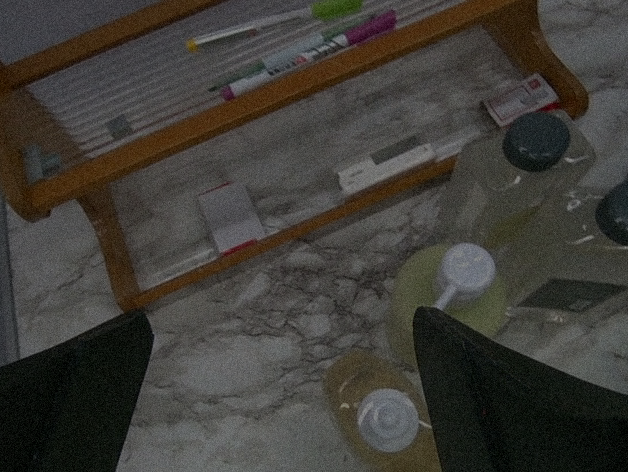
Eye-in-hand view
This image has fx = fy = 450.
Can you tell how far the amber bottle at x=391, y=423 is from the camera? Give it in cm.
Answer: 21.2 cm or so.
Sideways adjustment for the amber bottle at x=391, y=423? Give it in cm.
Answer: Just about 4.9 cm to the right.
